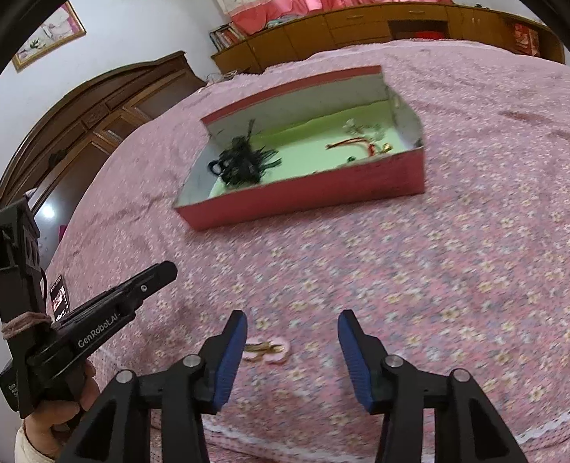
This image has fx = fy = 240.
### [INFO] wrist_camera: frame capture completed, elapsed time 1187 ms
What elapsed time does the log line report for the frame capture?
1187 ms

### What's the camera's distance to pixel (475,367)? (Unit: centimetres) Digits only.
9.2

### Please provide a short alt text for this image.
A black gripper above a small gold-and-pink item on a patterned bedspread, near an open red box.

### What depth would a depth sensor at the camera report for pixel (96,163)? (Unit: centimetres) Digits only.
86.4

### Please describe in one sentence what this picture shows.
A black gripper is positioned above a bed with a pink and white patterned cover, on which lie a small gold-and-pink item and an open red box with a pale green interior containing a black item and a few other small objects.

